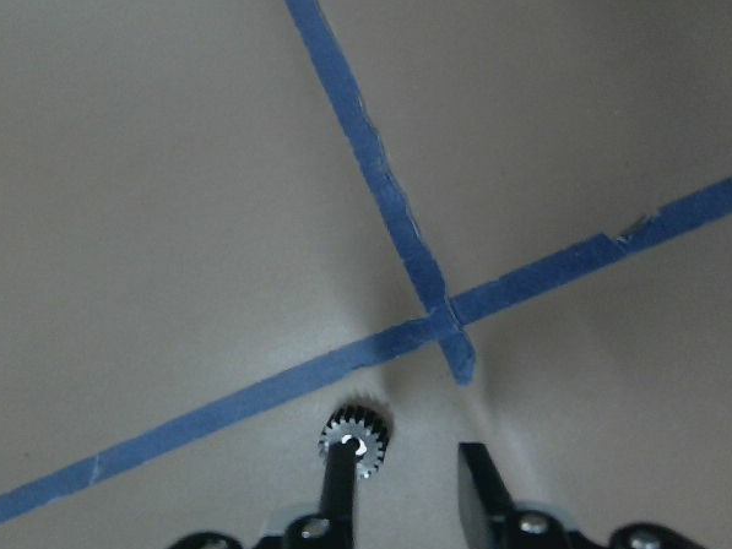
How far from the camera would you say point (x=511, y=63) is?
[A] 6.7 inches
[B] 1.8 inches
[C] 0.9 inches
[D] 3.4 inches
A
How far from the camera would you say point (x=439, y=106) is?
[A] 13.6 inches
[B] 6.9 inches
B
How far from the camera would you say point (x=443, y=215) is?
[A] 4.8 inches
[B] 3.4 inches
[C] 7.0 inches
C
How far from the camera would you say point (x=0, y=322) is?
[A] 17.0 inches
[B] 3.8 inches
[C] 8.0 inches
C
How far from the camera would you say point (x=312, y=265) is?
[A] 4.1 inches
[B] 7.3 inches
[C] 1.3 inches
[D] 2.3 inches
B
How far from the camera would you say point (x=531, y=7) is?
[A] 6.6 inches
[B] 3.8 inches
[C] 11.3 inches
A
